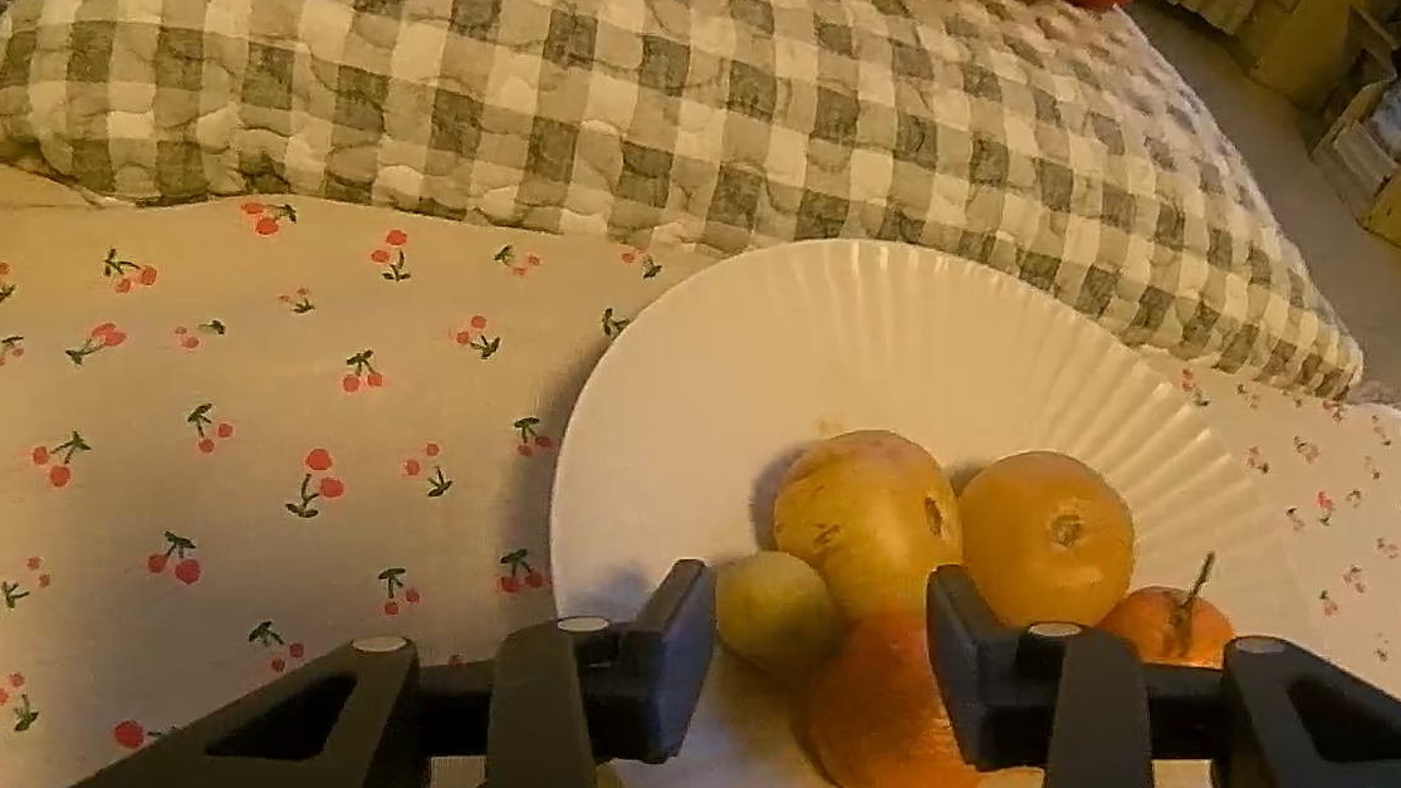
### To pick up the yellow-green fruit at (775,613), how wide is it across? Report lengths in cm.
Something like 2.8 cm.

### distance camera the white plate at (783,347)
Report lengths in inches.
It's about 9.7 in away.

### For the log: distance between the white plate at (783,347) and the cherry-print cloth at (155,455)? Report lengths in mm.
I get 165 mm.

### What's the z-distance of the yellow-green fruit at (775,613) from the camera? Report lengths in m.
Maybe 0.185 m.

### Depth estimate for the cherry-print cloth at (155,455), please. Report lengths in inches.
It's 7.3 in away.

